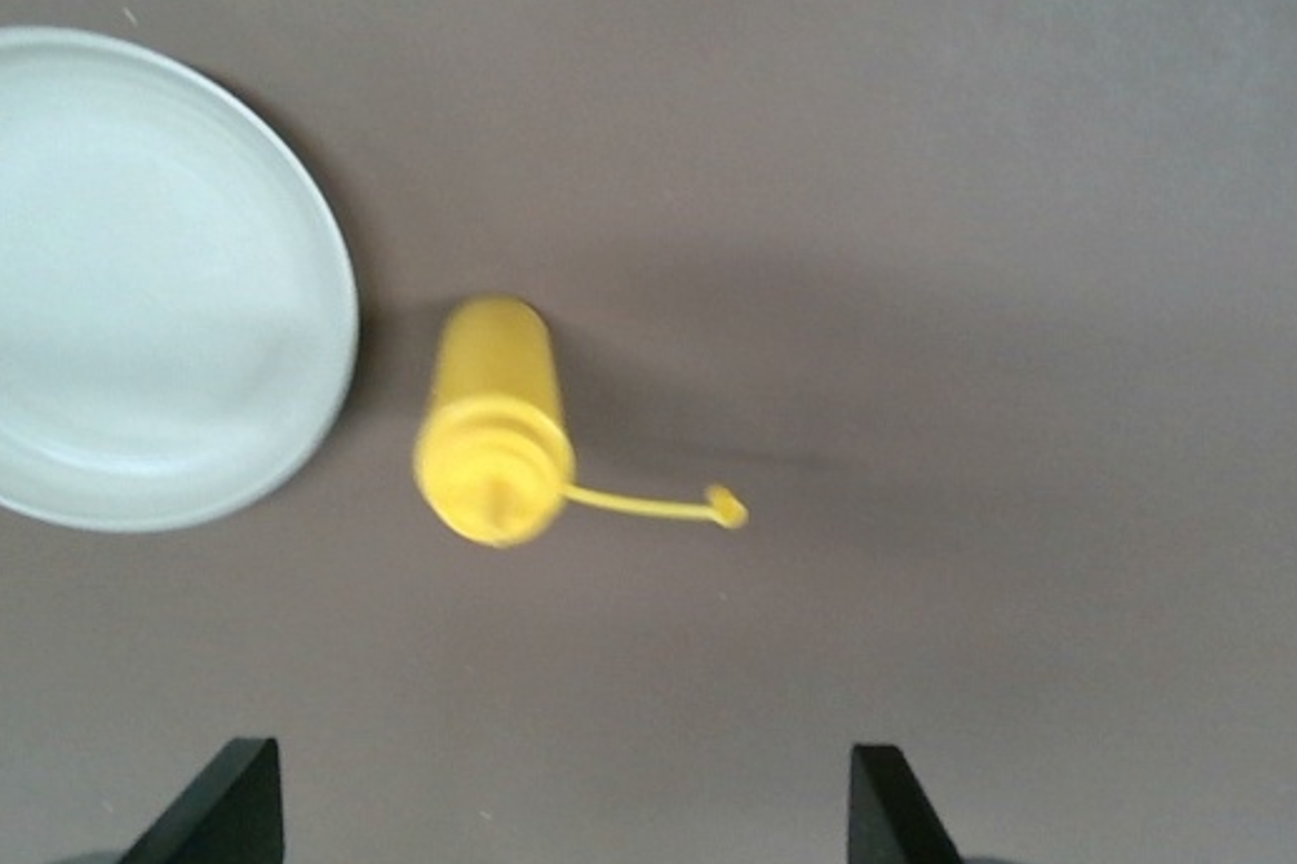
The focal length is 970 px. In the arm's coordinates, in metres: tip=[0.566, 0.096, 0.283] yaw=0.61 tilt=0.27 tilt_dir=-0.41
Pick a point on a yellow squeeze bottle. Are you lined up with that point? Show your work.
Yellow squeeze bottle: at (497, 464)
Going straight down, the gripper lands at: (533, 461)
Error right in the picture: about -0.011 m
Error up in the picture: about -0.001 m
Picture right, in the arm's axes = (cos(yaw), sin(yaw)) = (cos(0.61), sin(0.61)) = (0.820, 0.573)
Picture up, in the arm's axes = (-sin(yaw), cos(yaw)) = (-0.573, 0.820)
Move = error right * picture right + error up * picture up = -0.011 * (0.820, 0.573) + (-0.001) * (-0.573, 0.820) = (-0.008, -0.007) m
Target = tip + move = (0.566, 0.096) + (-0.008, -0.007) = (0.558, 0.089) m
Distance to move = sqrt((-0.008)^2 + (-0.007)^2) = 0.011 m
Lined up (within 0.02 m)? 0.011 < 0.02, so yes
